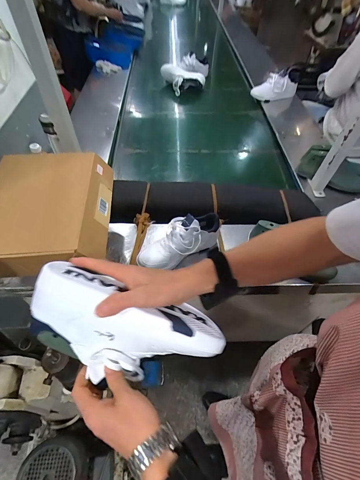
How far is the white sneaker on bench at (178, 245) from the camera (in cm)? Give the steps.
Edges: (137, 254), (219, 230)
Real span across the line of sight ≈ 24.2 cm
Apparent span = √((219 − 137)² + (254 − 230)²) = 85 px
Focal length ≈ 260 px
Depth = focal length × real span ÷ apparent span = 260 × 24.2 ÷ 85 = 74.0 cm
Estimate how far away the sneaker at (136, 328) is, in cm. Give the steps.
Edges: (34, 285), (222, 352)
Real span across the line of sight ≈ 30.0 cm
Apparent span = √((222 − 34)² + (352 − 285)²) = 200 px
Depth = focal length × real span ÷ apparent span = 260 × 30.0 ÷ 200 = 39.0 cm
